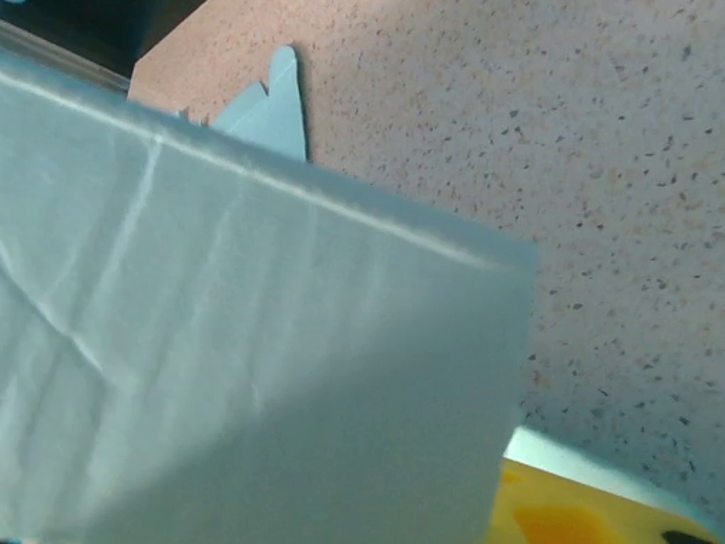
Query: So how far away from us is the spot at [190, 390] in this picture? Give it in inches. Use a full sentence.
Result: Measured from the camera, the spot at [190, 390] is 2.1 inches away.
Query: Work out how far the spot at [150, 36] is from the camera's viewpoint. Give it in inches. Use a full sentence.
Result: The distance between the lens and the spot at [150, 36] is 26.7 inches.
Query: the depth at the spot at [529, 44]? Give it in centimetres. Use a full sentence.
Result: The spot at [529, 44] lies at roughly 25.6 centimetres from the camera.
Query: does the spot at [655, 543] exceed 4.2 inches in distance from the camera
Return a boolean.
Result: False
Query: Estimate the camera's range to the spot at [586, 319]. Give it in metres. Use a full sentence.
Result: Looking through the camera, the spot at [586, 319] is about 0.206 metres away.
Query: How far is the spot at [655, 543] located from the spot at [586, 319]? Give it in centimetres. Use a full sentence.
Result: The distance of the spot at [655, 543] from the spot at [586, 319] is about 15.4 centimetres.
